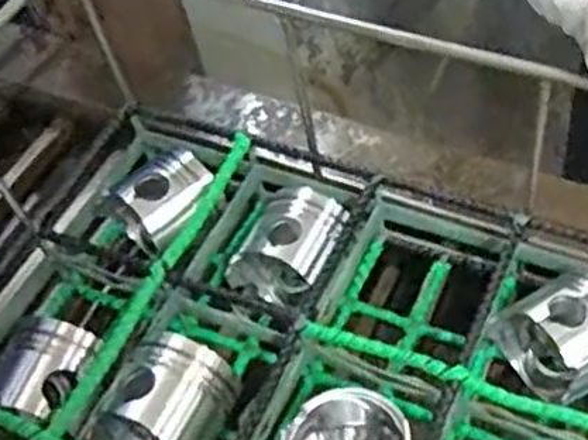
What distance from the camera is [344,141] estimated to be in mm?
833

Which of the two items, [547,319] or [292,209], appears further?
[292,209]

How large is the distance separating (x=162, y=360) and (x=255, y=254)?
0.12 meters

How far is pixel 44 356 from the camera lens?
670 millimetres

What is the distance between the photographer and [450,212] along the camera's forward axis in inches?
28.00

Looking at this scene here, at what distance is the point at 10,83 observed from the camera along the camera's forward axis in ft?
3.21

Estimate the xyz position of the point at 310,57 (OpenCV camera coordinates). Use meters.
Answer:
(0.033, -0.294, 1.472)

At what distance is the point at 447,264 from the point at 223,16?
0.65m

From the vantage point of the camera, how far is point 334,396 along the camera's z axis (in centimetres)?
61.9

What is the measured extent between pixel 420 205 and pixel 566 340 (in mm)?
185

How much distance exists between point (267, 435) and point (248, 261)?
15.0cm

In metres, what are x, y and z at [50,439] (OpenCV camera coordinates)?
(-0.173, 0.157, 0.606)

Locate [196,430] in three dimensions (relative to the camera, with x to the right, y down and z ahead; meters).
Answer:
(-0.074, 0.163, 0.642)

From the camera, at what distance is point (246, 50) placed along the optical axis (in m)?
1.34

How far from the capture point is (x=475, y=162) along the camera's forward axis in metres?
0.78

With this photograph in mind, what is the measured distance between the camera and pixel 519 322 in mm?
667

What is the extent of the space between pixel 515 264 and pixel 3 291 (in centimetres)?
49.1

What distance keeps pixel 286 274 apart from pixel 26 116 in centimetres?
40.0

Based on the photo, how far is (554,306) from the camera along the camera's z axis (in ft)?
2.04
